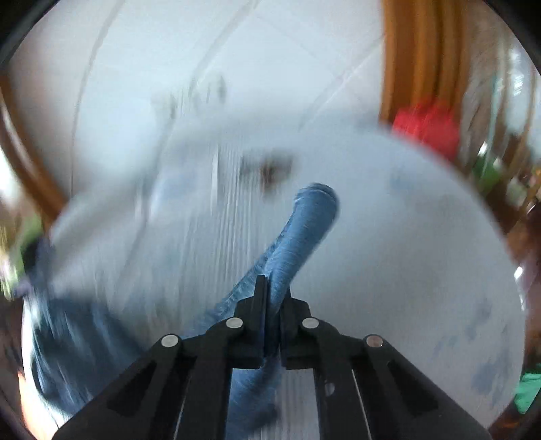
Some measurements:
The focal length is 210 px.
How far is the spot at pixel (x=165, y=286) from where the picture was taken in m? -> 0.305 meters.
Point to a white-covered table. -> (x=405, y=270)
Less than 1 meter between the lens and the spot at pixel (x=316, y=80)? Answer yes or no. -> Yes.
